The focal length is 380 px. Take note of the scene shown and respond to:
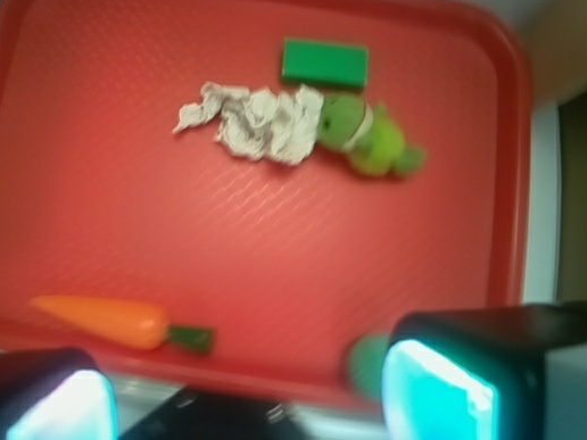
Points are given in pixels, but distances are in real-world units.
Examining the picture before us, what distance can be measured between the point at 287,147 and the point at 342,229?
6.9 cm

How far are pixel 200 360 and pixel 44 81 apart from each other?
0.231m

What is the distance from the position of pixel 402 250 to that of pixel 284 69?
149 millimetres

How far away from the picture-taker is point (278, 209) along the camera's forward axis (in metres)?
0.261

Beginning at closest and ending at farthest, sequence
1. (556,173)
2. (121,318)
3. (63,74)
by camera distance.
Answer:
(121,318) → (63,74) → (556,173)

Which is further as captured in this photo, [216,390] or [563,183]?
[563,183]

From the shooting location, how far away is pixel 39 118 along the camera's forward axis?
25.1 centimetres

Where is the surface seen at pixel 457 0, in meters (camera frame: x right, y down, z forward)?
(0.124, -0.165, 0.287)

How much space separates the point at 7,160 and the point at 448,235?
320 millimetres

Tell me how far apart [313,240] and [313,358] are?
0.080 meters

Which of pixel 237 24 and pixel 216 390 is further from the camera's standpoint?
pixel 237 24

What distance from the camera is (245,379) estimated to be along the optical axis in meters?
0.233

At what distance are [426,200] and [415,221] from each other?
0.056 ft

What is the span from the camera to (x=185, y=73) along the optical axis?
26.8cm

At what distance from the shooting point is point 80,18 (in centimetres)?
26.6

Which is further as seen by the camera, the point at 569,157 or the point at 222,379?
the point at 569,157

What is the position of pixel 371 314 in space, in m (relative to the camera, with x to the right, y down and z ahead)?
(0.053, 0.064, 0.258)

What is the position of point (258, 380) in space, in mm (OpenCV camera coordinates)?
(-21, 103, 234)

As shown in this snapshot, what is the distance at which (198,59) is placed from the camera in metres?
0.271

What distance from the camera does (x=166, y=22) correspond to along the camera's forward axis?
272mm

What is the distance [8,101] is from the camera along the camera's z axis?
251mm

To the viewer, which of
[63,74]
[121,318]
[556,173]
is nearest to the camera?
[121,318]

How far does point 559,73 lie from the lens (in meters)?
0.262
